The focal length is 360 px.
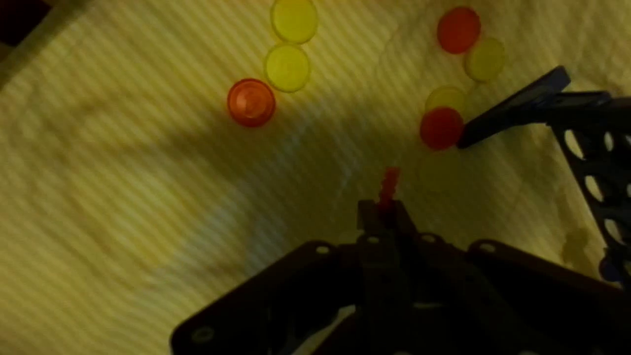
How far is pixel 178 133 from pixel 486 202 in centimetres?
24.0

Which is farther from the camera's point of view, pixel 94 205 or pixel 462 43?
pixel 462 43

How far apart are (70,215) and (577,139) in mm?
337

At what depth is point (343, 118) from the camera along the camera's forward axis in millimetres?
261

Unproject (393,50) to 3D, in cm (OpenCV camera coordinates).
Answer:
(5.4, -9.3, 25.9)

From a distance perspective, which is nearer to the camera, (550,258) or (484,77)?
(484,77)

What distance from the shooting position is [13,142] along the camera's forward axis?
9.04 inches

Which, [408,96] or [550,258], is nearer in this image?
[408,96]

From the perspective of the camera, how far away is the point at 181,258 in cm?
25.6

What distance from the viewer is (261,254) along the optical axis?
26.6 centimetres

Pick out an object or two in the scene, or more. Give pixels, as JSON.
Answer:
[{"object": "red disc", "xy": [390, 182]}]

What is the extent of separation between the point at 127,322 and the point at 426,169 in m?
0.245

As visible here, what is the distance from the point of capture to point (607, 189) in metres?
0.237

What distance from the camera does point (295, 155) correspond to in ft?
0.851

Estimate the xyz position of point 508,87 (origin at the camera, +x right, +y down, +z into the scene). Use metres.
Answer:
(0.148, -0.072, 0.281)

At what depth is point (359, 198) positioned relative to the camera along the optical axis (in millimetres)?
272

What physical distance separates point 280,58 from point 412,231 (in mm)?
161

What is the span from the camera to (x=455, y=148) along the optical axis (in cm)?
28.0
